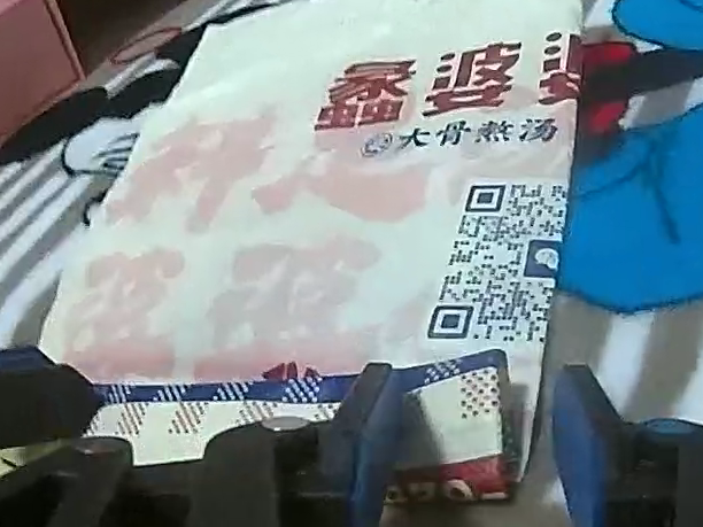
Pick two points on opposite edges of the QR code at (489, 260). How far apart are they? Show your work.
Physical size: about 2.6 cm
Edge pixels: (449, 253), (558, 272)
Apparent size = sqrt((558 - 449)^2 + (272 - 253)^2) = 111 px
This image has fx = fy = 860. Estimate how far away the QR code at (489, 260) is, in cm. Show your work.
Distance = focal length * physical size / apparent size = 860 * 2.6 / 111 = 20.1 cm
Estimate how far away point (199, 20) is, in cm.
44.4
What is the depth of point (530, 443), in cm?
14.8
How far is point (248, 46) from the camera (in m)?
0.299
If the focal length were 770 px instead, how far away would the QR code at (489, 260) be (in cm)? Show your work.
Distance = focal length * physical size / apparent size = 770 * 2.6 / 111 = 18.0 cm
